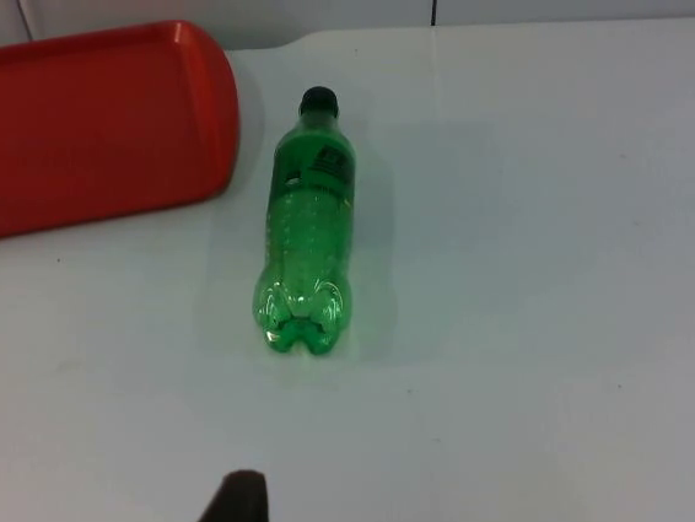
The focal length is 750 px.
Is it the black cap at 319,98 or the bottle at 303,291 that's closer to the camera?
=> The bottle is closest.
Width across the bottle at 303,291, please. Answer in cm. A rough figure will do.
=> I'd put it at 6 cm.
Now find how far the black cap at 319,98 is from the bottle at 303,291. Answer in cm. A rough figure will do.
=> Close to 21 cm.
